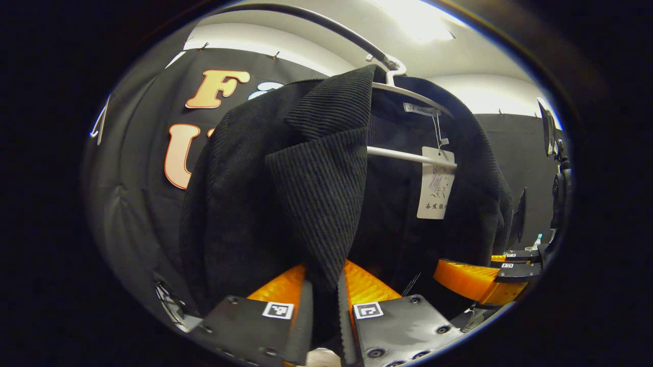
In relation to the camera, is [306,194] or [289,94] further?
[289,94]

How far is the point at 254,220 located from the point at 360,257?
0.119 m

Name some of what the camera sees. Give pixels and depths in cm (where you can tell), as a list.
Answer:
- white hanger (408, 94)
- white paper tag (435, 183): 15.1 cm
- dark rail (316, 20)
- black ribbed jacket (285, 193): 10.0 cm

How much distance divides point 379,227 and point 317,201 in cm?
10.0

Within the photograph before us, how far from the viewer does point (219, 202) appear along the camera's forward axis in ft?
0.389

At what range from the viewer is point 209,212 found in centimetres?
11.6

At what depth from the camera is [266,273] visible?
118mm

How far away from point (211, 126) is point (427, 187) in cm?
74.8

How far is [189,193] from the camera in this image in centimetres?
11.8

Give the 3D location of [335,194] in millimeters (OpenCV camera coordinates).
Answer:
(6, 7, 99)

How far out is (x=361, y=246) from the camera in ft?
0.527

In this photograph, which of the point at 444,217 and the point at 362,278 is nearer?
the point at 362,278

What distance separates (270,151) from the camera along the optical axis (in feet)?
0.425

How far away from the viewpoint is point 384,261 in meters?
0.160

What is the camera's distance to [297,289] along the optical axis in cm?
7.6

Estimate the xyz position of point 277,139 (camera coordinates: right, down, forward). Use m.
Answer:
(-0.041, -0.045, 0.130)

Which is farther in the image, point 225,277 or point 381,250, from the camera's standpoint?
point 381,250

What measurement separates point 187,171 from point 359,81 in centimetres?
67.7
